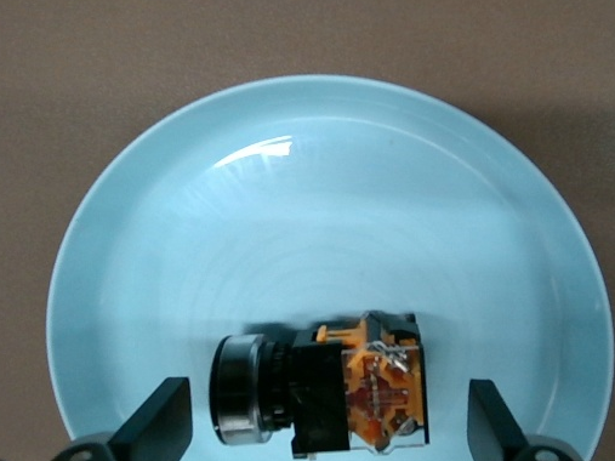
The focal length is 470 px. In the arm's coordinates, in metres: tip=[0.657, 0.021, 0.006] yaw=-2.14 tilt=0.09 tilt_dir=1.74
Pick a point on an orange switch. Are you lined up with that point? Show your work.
Orange switch: pixel (337, 390)
Spot straight below the gripper: (329, 404)
Error right in the picture: about 0.005 m
Error up in the picture: about 0.016 m
Picture right, in the arm's axes = (cos(yaw), sin(yaw)) = (cos(-2.14), sin(-2.14)) = (-0.539, -0.842)
Picture up, in the arm's axes = (-sin(yaw), cos(yaw)) = (0.842, -0.539)
Move = error right * picture right + error up * picture up = 0.005 * (-0.539, -0.842) + 0.016 * (0.842, -0.539) = (0.011, -0.013) m
New position = tip + move = (0.657, 0.021) + (0.011, -0.013) = (0.668, 0.008) m
Length of the move = sqrt(0.011^2 + (-0.013)^2) = 0.017 m
Lined up (within 0.02 m)? 0.017 < 0.02, so yes
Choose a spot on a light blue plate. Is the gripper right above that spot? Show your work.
Light blue plate: pixel (330, 174)
Spot straight below the gripper: (329, 404)
Error right in the picture: about 0.002 m
Error up in the picture: about 0.080 m
Picture right, in the arm's axes = (cos(yaw), sin(yaw)) = (cos(-2.14), sin(-2.14)) = (-0.539, -0.842)
Picture up, in the arm's axes = (-sin(yaw), cos(yaw)) = (0.842, -0.539)
Move = error right * picture right + error up * picture up = 0.002 * (-0.539, -0.842) + 0.080 * (0.842, -0.539) = (0.066, -0.045) m
New position = tip + move = (0.657, 0.021) + (0.066, -0.045) = (0.723, -0.024) m
Length of the move = sqrt(0.066^2 + (-0.045)^2) = 0.080 m
Lined up (within 0.02 m)? 0.080 >= 0.02, so no
